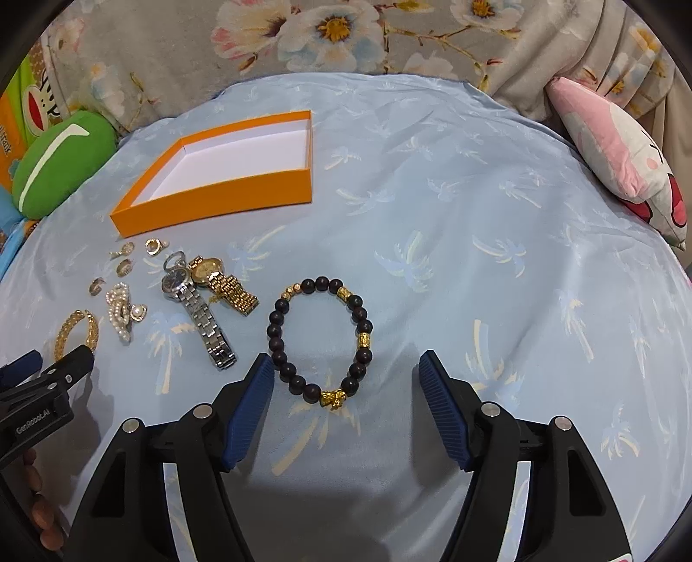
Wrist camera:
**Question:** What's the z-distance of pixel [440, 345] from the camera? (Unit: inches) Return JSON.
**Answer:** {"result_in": 5.2}

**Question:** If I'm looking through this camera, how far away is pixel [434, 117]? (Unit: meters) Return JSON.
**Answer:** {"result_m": 0.329}

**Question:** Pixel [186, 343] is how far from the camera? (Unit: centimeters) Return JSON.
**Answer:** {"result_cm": 13.5}

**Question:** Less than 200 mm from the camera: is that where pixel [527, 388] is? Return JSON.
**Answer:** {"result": true}

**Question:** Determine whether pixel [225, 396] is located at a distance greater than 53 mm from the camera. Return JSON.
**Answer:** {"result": true}

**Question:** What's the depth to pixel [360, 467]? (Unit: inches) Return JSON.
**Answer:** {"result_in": 3.8}

